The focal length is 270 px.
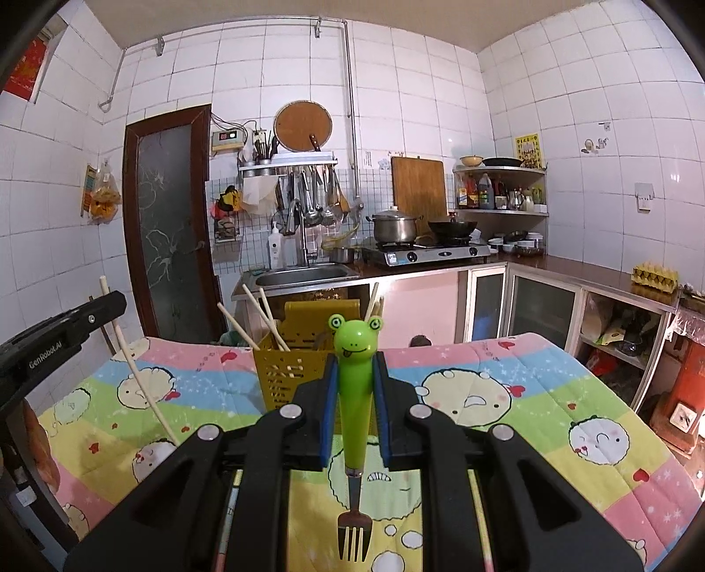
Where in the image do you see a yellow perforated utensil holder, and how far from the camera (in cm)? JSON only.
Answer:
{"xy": [287, 374], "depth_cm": 31.4}

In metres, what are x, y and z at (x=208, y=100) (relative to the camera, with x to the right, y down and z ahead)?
(-0.933, -1.214, 1.242)

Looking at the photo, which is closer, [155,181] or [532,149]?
[155,181]

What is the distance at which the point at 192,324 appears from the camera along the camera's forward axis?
1569 mm

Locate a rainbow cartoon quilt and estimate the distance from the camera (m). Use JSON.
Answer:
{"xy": [507, 396], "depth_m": 0.342}

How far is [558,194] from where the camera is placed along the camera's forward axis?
1.465 m

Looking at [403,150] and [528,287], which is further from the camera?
[403,150]

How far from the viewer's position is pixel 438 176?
71.39 inches

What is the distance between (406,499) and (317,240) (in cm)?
153.7

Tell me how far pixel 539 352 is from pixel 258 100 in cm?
188.0

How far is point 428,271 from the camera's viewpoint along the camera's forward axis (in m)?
1.292

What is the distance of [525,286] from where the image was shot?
1.362m

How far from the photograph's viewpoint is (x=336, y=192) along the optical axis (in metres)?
1.586

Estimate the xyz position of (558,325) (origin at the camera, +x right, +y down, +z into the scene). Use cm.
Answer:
(109.8, 19.8, 114.1)

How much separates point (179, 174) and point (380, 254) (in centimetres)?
133.4

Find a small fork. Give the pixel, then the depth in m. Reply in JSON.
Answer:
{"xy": [354, 396], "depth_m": 0.111}

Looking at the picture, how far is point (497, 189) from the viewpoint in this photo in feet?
5.693

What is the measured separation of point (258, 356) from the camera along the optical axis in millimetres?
311

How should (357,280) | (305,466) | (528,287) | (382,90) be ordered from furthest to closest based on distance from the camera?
(382,90) → (528,287) → (357,280) → (305,466)

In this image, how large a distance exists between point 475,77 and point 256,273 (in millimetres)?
2508
